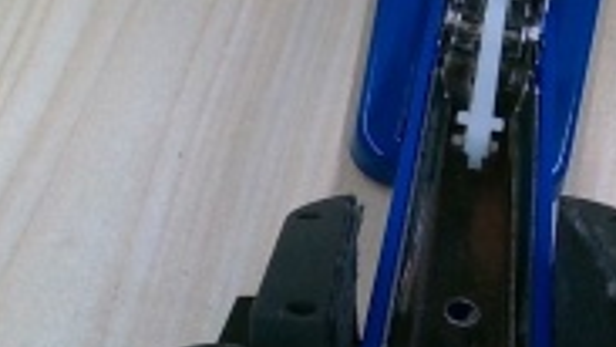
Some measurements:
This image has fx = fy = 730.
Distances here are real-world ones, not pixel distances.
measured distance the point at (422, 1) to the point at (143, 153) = 74 mm
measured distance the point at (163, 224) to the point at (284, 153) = 32 mm
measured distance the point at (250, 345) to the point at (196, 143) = 104 mm
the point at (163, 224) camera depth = 168 mm
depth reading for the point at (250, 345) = 76 mm
